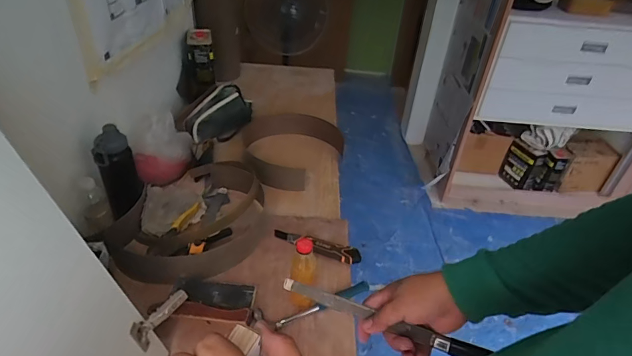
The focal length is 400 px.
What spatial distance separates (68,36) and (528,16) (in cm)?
154.9

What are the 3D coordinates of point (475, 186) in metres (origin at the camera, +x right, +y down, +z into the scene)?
(0.830, 0.047, 2.063)

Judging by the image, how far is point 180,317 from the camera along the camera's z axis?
760mm

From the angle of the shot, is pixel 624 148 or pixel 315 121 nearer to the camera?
pixel 315 121

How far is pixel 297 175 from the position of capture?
1.15 meters

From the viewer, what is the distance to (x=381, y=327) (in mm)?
483

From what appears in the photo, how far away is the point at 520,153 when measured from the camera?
198.0cm

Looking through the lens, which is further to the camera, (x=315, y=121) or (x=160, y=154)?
(x=315, y=121)

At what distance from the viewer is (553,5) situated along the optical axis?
5.182 feet

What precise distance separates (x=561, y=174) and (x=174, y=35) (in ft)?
6.02

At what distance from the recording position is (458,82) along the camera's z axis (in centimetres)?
201.6

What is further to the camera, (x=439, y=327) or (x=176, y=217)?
(x=176, y=217)

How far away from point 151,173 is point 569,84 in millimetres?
1702

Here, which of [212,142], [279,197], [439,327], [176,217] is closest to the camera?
[439,327]

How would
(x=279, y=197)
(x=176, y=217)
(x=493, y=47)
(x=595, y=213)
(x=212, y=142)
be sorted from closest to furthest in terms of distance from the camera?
(x=595, y=213), (x=176, y=217), (x=279, y=197), (x=212, y=142), (x=493, y=47)

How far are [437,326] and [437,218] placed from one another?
1569 millimetres

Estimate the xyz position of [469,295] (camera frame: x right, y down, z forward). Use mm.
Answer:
(171, 130, 441)

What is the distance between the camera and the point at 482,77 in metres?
1.66

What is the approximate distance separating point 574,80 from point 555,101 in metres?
0.11

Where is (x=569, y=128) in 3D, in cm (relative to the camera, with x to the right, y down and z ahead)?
(119.2, -23.3, 186.6)

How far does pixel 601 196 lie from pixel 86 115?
2208 millimetres

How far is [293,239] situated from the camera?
3.251ft

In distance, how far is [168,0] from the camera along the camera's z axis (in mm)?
1229
